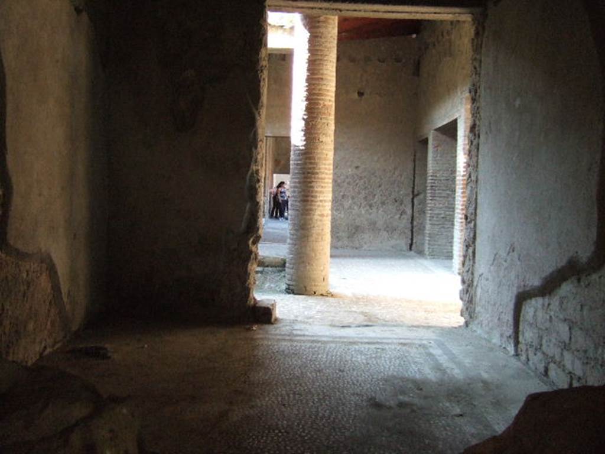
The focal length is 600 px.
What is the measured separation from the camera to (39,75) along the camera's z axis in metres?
3.17

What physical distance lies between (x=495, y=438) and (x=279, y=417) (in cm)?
99

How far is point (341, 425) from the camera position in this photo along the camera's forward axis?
2537mm

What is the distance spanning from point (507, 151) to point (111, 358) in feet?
9.27

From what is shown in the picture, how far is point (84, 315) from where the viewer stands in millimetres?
4051

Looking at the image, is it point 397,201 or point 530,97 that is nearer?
point 530,97

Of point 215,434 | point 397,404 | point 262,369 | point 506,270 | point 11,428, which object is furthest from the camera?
point 506,270

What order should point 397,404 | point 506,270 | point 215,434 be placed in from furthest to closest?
point 506,270
point 397,404
point 215,434

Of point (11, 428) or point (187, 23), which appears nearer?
point (11, 428)

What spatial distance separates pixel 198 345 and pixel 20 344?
1.11 metres

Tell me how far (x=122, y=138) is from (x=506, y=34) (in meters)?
2.84

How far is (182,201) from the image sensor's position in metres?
4.50

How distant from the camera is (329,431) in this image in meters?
2.47

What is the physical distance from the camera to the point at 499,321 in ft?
13.2

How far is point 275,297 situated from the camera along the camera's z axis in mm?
7496

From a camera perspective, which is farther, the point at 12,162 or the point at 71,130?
the point at 71,130

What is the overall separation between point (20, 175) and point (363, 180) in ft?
35.5

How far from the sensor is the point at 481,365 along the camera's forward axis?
3529mm

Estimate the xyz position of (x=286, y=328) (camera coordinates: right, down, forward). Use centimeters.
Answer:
(-12, 75, 440)

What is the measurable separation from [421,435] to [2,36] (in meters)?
2.55

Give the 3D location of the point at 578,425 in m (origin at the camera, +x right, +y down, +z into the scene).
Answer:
(0.79, 0.57, 1.72)

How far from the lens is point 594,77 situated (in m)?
2.84

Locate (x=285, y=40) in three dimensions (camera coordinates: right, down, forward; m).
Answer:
(-0.28, -3.13, 10.02)
